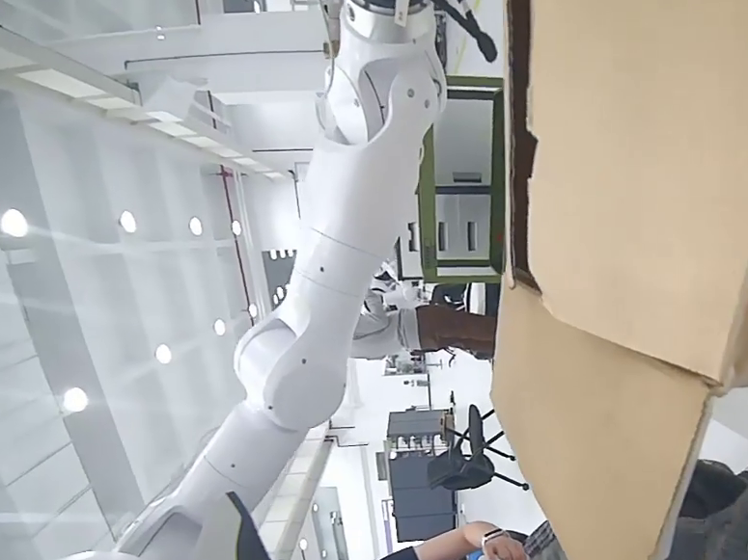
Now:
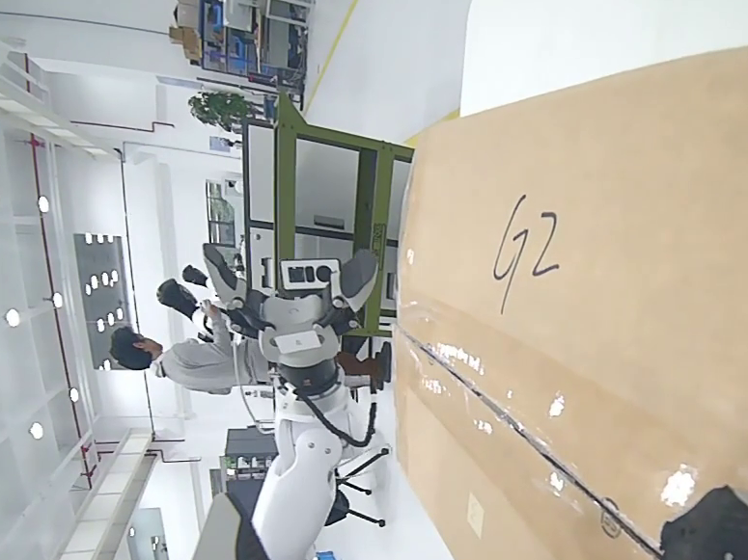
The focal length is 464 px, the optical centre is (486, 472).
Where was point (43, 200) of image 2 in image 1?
[236, 224]
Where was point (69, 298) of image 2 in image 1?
[261, 308]
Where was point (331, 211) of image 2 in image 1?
[469, 166]
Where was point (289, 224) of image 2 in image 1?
[428, 188]
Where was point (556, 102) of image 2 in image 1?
out of view
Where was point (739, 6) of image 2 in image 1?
out of view
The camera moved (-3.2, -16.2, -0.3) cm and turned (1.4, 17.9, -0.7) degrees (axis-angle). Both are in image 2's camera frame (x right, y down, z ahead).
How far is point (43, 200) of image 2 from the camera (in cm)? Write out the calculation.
In image 1: (236, 224)
Lens distortion: too large to triangulate
Depth: about 491.1 cm
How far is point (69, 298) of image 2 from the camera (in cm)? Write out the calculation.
In image 1: (261, 308)
Lens distortion: too large to triangulate
Depth: about 515.0 cm
